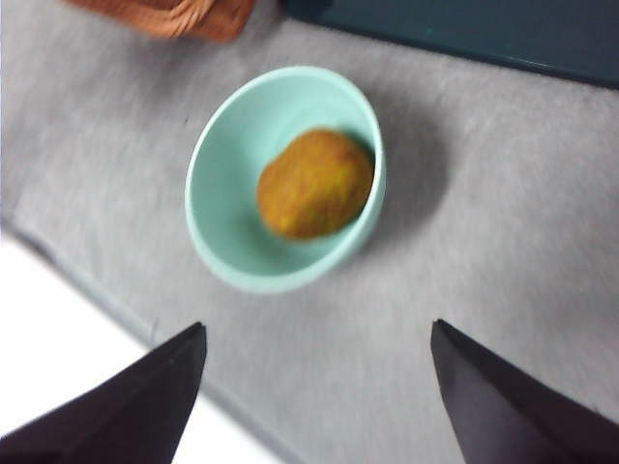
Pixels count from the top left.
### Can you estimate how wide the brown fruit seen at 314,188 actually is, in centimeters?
6.8 cm

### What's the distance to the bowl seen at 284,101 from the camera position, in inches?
10.5 in

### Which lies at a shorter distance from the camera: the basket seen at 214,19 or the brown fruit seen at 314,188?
The brown fruit

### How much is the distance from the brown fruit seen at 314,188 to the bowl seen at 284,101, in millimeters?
67 mm

